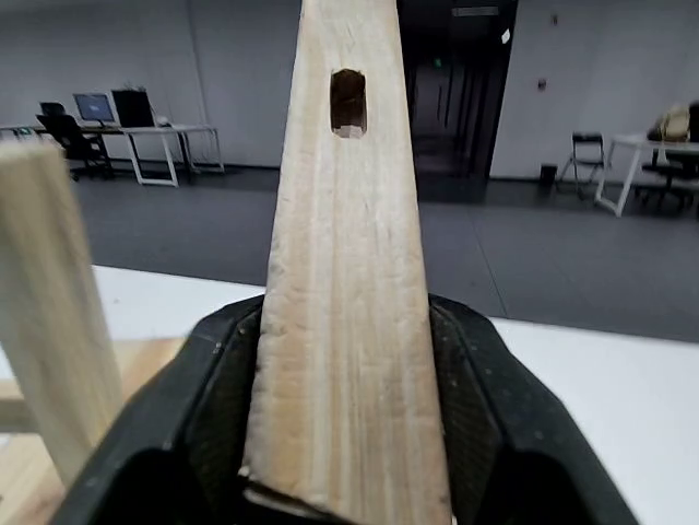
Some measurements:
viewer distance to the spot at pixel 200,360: 2.4 inches
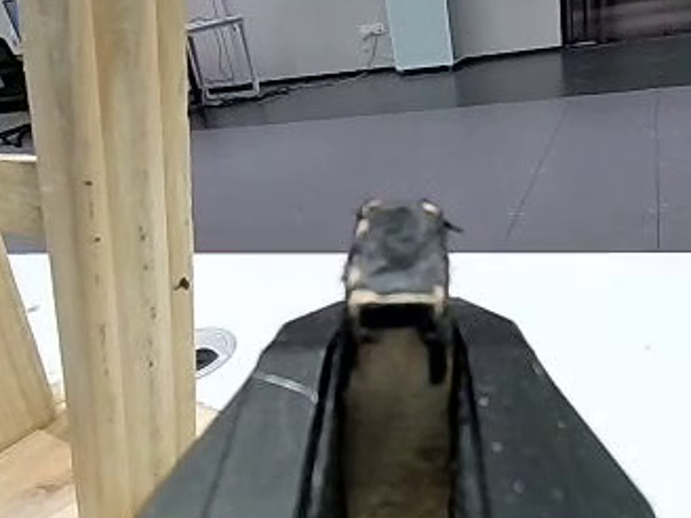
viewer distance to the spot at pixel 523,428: 2.5 inches
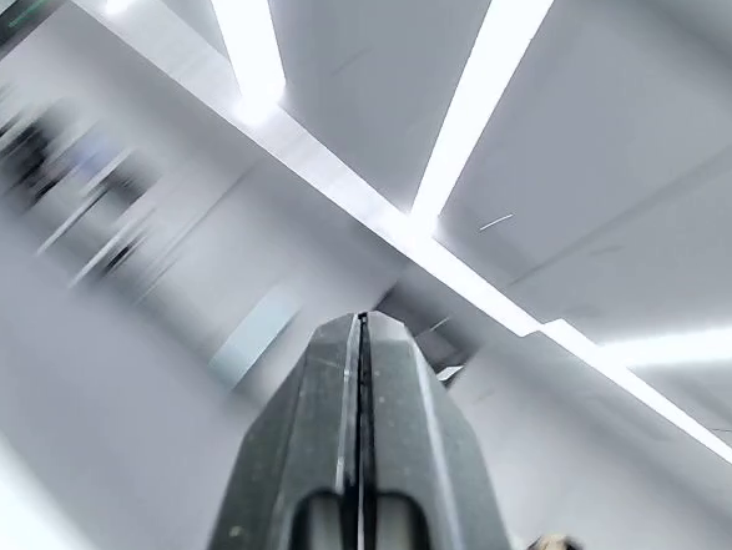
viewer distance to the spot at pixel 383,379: 2.6 inches
